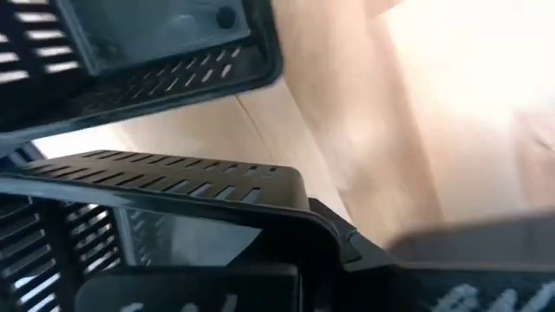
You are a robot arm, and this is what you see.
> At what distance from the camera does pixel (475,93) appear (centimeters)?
13.2 centimetres
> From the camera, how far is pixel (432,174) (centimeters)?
15.2 centimetres
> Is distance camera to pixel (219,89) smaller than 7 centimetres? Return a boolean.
false
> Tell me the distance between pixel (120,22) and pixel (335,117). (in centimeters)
11.2 centimetres
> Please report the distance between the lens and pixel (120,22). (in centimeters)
13.0 centimetres
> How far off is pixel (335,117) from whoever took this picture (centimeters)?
14.2 centimetres
